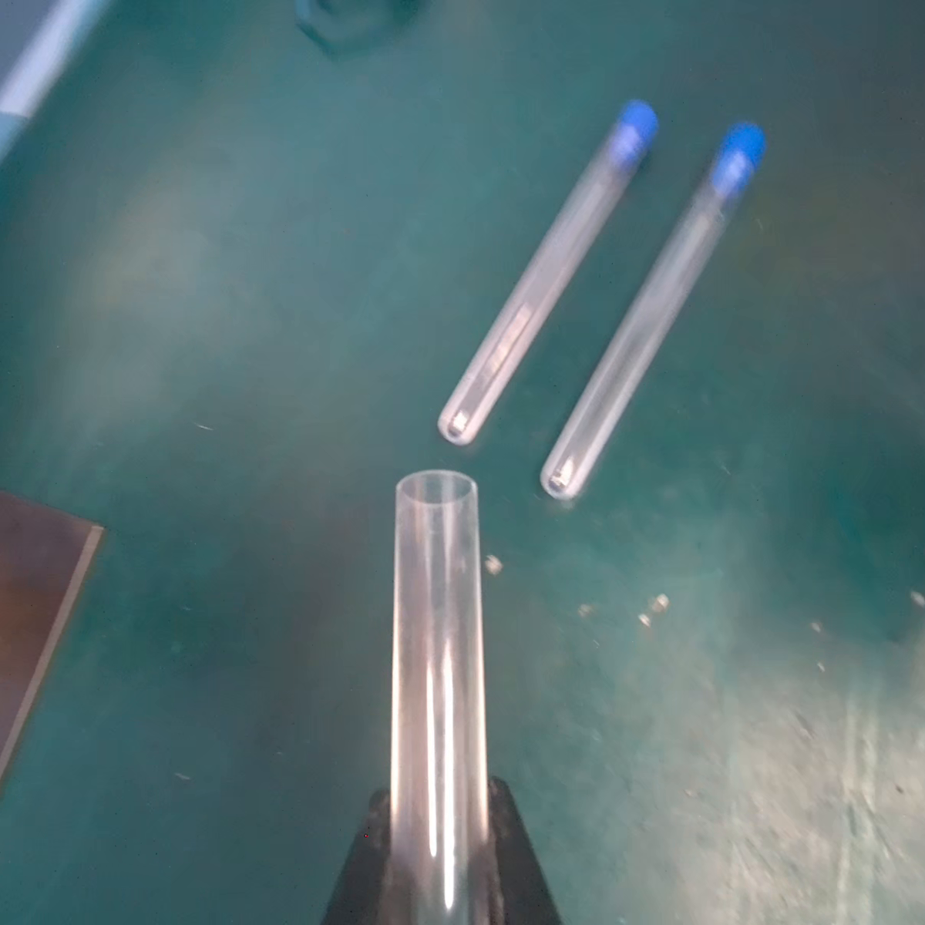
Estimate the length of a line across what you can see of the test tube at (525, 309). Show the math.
Real size ≈ 16.0 cm
Edge pixels: (447, 438), (649, 106)
Size in pixels = √((649 − 447)² + (438 − 106)²) = 389 px
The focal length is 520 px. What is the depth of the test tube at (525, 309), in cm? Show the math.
Distance from the camera = focal length × real size / size in pixels = 520 × 16.0 / 389 = 21.4 cm
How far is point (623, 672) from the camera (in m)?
0.184
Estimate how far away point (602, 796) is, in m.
0.176
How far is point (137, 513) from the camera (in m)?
0.253
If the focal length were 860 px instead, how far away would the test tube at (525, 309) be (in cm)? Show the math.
Distance from the camera = focal length × real size / size in pixels = 860 × 16.0 / 389 = 35.4 cm
